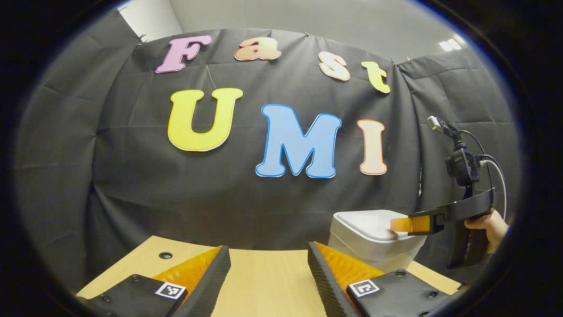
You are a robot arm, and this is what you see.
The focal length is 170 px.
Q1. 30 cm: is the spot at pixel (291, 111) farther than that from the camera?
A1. Yep

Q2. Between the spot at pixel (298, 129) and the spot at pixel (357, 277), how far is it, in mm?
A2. 513 mm

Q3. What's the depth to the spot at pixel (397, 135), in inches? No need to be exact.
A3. 24 in

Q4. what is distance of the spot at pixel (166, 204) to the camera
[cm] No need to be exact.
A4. 48 cm

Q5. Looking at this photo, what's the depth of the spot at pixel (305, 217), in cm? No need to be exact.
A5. 56 cm

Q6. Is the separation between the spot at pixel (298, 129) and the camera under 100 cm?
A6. Yep

